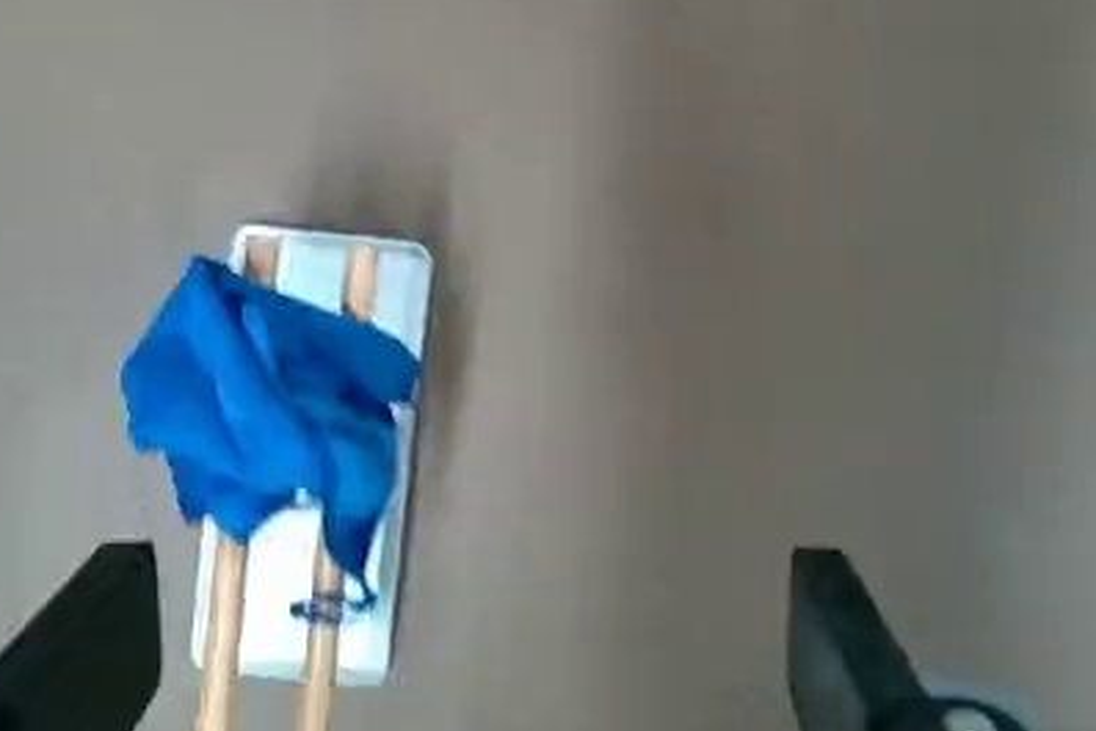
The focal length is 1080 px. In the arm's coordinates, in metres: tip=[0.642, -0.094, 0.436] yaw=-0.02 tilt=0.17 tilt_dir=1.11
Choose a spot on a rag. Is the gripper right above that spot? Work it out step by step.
Rag: at (260, 398)
Where the gripper would land: (477, 332)
Error right in the picture ≈ -0.083 m
Error up in the picture ≈ -0.012 m
Picture right, in the arm's axes = (cos(yaw), sin(yaw)) = (cos(-0.02), sin(-0.02)) = (1.000, -0.020)
Picture up, in the arm's axes = (-sin(yaw), cos(yaw)) = (0.020, 1.000)
Move = error right × picture right + error up × picture up = -0.083 × (1.000, -0.020) + (-0.012) × (0.020, 1.000) = (-0.083, -0.010) m
Goal = tip + move = (0.642, -0.094) + (-0.083, -0.010) = (0.559, -0.104) m
Distance to move = √((-0.083)² + (-0.010)²) = 0.084 m
Lined up (within 0.02 m)? 0.084 ≥ 0.02, so no
